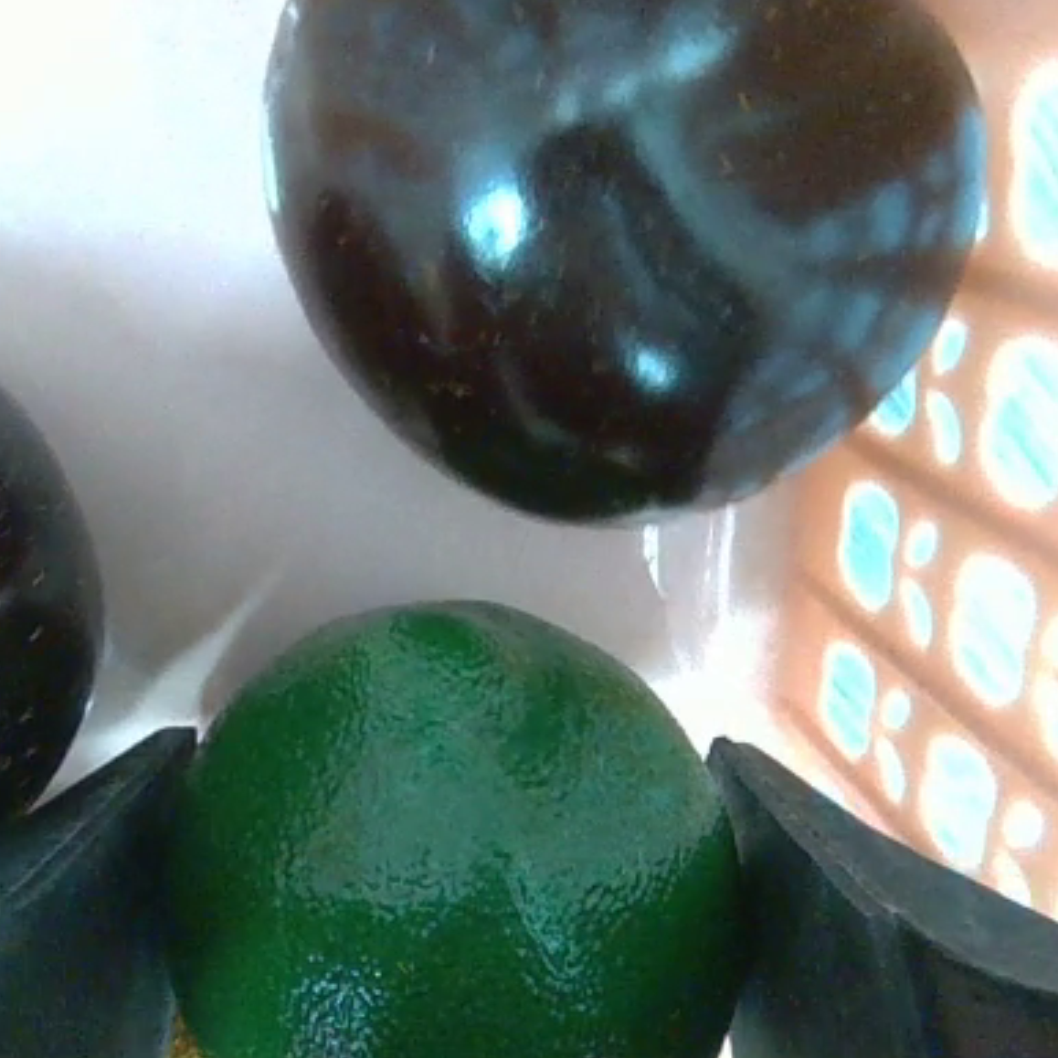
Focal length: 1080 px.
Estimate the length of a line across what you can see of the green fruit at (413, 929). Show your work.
Physical size ≈ 6.1 cm
Opposite edges: (170, 948), (736, 904)
Apparent size = √((736 − 170)² + (948 − 904)²) = 568 px
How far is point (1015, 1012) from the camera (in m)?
0.06
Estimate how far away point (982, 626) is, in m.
0.11
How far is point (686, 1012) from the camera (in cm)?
10.8
